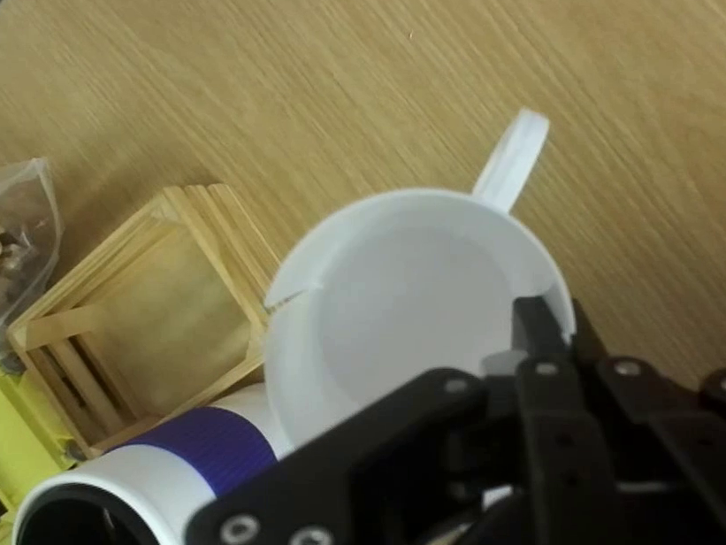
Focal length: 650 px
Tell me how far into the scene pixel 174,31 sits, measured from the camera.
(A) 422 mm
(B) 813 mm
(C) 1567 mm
A
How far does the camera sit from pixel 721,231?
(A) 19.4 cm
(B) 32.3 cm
B
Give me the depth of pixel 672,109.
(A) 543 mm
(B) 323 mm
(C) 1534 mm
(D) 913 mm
B
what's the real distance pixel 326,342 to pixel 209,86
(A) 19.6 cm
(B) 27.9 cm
B
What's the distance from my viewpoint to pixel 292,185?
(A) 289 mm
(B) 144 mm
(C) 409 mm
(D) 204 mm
C
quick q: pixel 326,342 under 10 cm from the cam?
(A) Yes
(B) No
B
